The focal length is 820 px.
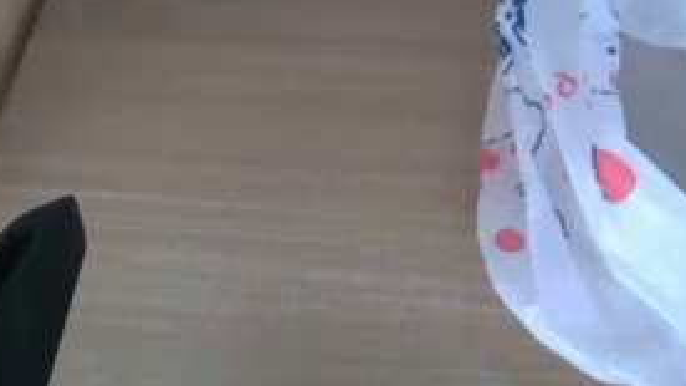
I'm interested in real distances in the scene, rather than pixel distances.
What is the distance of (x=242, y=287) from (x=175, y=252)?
45mm

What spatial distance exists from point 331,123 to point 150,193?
123 mm

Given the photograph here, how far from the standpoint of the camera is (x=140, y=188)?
494 millimetres

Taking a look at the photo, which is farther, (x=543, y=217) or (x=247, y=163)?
(x=247, y=163)

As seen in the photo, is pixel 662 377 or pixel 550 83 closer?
pixel 662 377

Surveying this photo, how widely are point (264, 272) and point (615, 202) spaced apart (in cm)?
18.8

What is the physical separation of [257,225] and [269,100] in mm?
99

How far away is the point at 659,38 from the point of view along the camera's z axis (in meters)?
0.557

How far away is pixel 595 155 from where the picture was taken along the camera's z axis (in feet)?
1.310

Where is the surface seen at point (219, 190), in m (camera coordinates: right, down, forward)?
(-0.075, -0.001, 0.495)

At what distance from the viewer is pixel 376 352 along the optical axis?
17.02 inches

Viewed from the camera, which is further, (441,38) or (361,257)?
(441,38)

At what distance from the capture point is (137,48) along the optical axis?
0.567 m

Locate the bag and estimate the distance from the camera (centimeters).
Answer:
(617,165), 38.9 centimeters

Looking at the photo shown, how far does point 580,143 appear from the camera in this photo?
1.342 ft

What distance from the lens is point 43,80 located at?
0.544 m

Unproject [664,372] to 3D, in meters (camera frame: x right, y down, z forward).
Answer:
(0.153, 0.086, 0.396)

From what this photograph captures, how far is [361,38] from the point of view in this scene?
0.582 m
